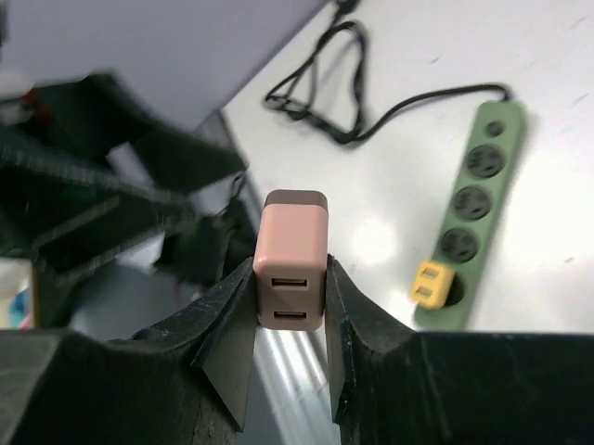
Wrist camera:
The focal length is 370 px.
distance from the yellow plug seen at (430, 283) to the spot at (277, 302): 23.2 centimeters
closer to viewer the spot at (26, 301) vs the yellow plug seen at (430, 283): the yellow plug seen at (430, 283)
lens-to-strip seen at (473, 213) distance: 36.3 centimeters
